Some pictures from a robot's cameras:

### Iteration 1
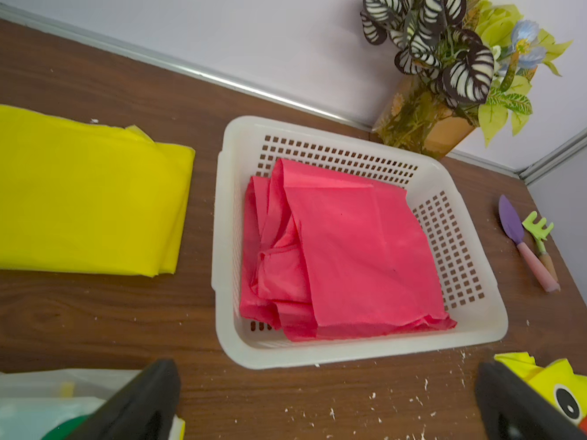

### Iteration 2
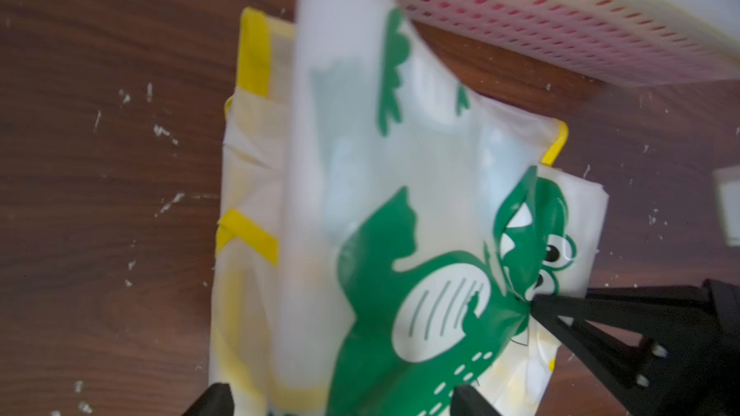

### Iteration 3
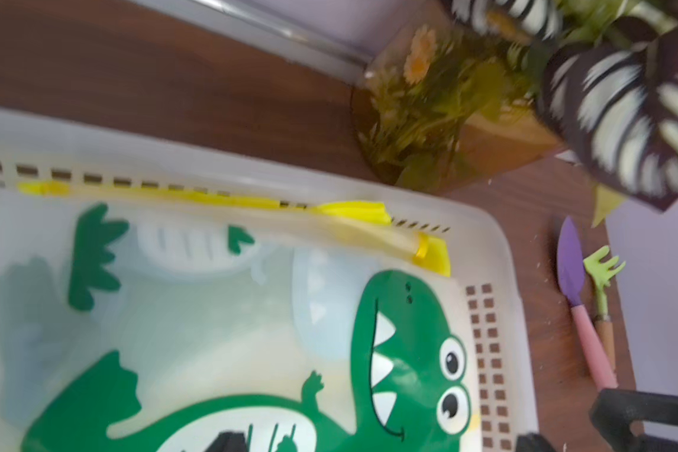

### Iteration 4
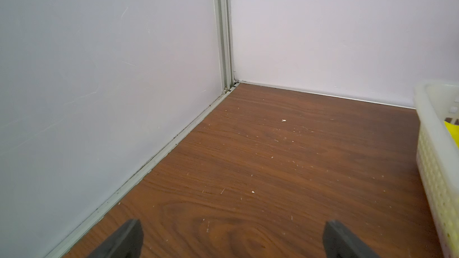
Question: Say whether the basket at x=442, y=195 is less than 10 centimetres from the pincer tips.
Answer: Nope.

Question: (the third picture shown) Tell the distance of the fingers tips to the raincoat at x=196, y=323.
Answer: 9.3 centimetres.

